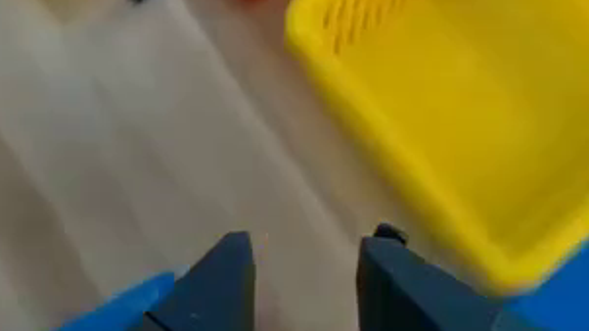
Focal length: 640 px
Does point column 355, row 63 lie farther from the camera than point column 390, row 271? True or false?
True
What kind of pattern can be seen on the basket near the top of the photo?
A row of narrow slots or ridges
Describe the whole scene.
A blurry view from above shows a yellow basket on the right and a pale, greyish-beige surface on the left. Two dark gripper jaws stick up from the bottom edge with a gap between them. There are bits of blue in the lower corners and a little red at the top edge.
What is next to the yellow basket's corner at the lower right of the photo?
A blue area is next to that corner of the basket.
